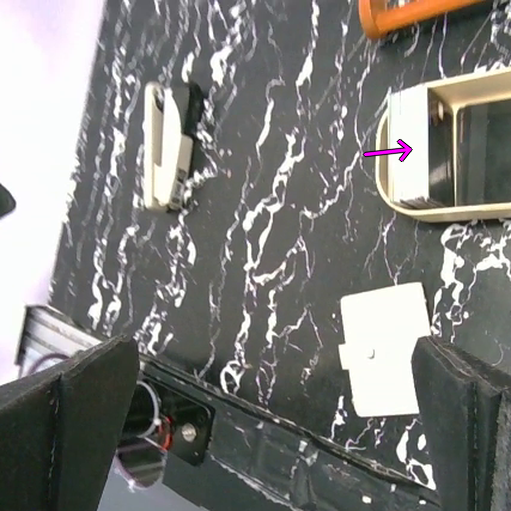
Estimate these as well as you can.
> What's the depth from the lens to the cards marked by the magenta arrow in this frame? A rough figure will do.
The camera is 14 inches from the cards marked by the magenta arrow.
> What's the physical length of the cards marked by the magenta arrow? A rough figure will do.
Around 4 inches long.
